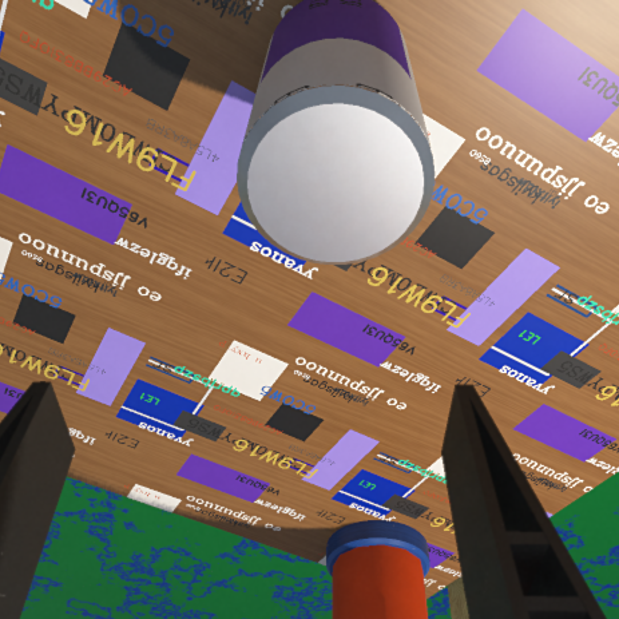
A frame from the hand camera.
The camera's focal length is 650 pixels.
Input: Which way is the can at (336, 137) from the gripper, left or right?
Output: right
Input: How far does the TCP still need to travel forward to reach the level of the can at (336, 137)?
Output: 11.7 cm
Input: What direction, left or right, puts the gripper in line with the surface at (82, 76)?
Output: left
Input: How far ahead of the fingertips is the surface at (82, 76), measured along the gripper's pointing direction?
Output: 24.2 cm
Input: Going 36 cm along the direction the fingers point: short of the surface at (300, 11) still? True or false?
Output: false
